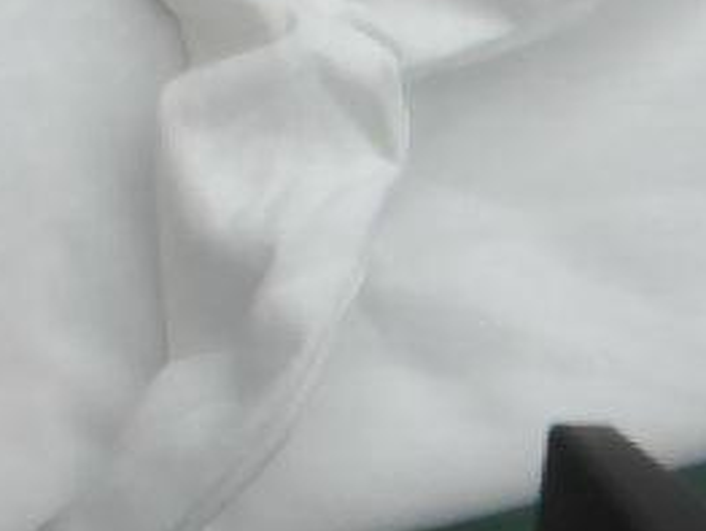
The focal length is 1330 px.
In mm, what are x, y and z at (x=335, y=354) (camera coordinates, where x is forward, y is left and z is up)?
(208, 3, -14)

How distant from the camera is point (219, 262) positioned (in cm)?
18.4

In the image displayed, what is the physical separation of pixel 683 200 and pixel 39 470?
4.26 inches

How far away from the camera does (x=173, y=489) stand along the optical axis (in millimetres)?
176

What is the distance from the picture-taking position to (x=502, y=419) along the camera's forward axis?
211 millimetres

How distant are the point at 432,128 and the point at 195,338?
52 mm

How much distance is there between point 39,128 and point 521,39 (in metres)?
0.074

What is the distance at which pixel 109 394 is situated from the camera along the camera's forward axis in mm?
200

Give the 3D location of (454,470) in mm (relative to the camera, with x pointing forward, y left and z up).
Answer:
(209, -15, -31)

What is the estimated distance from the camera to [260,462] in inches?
7.05

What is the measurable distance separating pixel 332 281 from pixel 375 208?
1.3 centimetres

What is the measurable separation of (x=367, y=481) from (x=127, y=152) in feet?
0.204

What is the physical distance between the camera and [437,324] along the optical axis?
0.689ft

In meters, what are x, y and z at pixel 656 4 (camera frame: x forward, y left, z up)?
(0.217, -0.048, 0.042)

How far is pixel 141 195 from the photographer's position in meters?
0.204

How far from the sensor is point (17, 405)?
0.645 ft

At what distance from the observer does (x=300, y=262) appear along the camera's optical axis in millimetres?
177

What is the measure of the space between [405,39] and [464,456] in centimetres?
6.6
